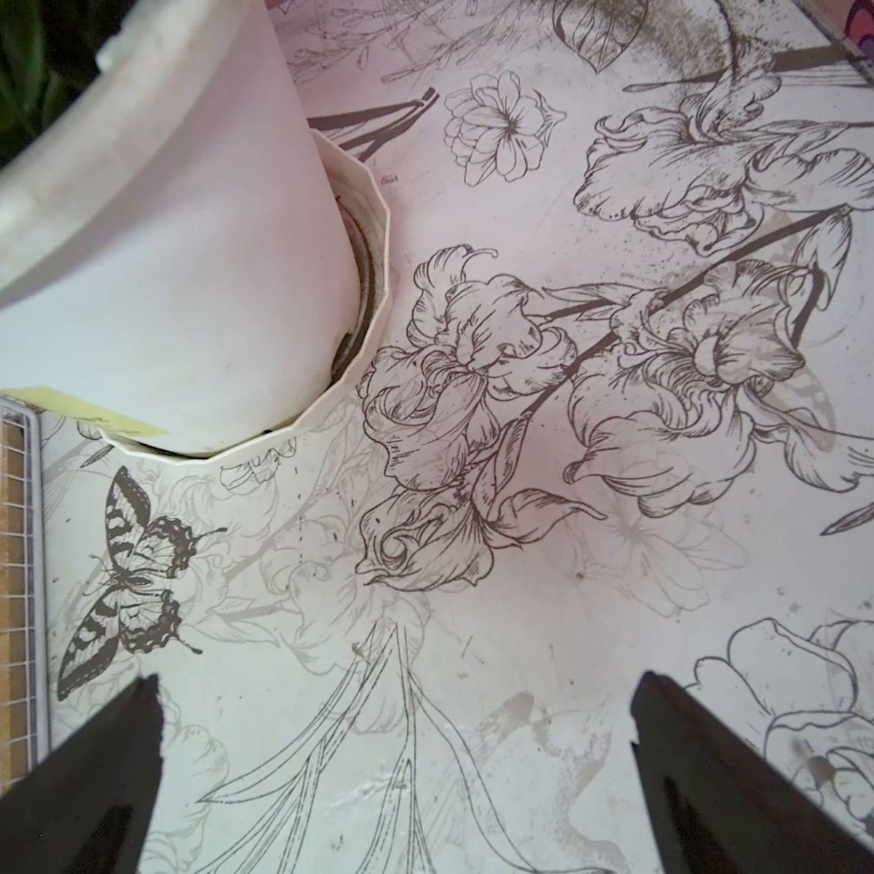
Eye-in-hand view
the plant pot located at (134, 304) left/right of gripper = Left
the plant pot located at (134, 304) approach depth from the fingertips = 2.2 inches
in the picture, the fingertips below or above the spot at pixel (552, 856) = Above
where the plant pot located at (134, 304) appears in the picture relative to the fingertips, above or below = Above
